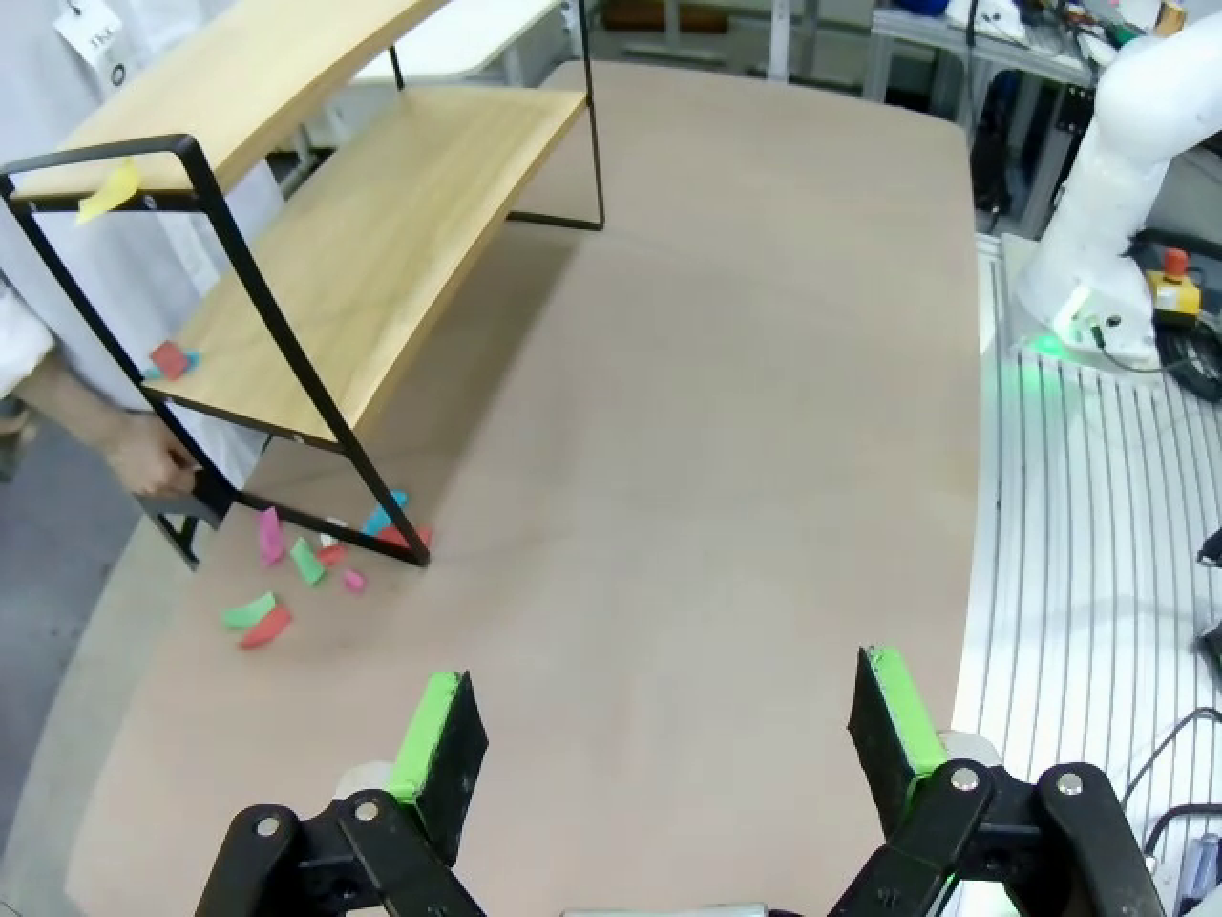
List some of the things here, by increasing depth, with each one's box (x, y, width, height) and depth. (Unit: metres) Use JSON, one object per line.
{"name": "yellow paper scrap", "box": [76, 159, 63, 66], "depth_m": 0.224}
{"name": "red paper scrap", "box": [151, 340, 40, 40], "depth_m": 0.410}
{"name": "wooden two-tier shelf", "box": [0, 0, 605, 565], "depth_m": 0.423}
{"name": "red paper scrap", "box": [239, 604, 53, 46], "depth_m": 0.479}
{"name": "green paper scrap", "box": [223, 592, 54, 38], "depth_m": 0.483}
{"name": "green paper scrap", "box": [290, 537, 37, 49], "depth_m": 0.507}
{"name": "pink paper scrap", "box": [260, 508, 24, 59], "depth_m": 0.520}

